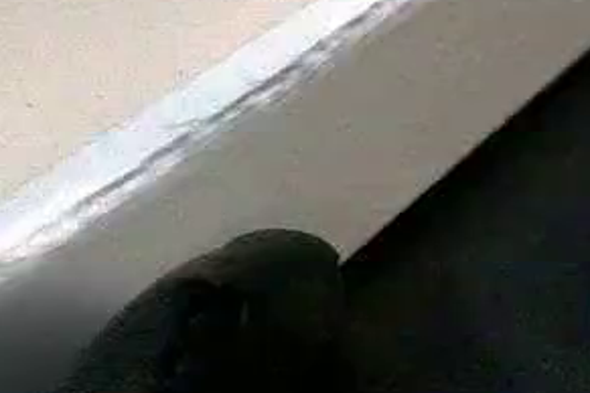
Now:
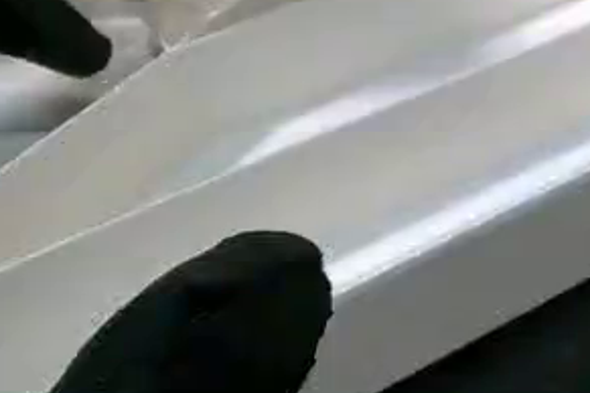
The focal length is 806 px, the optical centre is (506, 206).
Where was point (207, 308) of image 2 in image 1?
on the gripper
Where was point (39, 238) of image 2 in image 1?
out of view
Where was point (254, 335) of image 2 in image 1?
on the gripper
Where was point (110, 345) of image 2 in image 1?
on the gripper
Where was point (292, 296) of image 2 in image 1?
on the gripper
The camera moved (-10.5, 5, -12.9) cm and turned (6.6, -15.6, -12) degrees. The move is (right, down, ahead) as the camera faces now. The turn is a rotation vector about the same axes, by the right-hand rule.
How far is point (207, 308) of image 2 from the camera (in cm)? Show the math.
In image 1: it moves with the camera, so can't triangulate
Depth: about 7.8 cm
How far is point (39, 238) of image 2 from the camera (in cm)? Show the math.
In image 1: out of view, so can't triangulate
Depth: about 22.6 cm
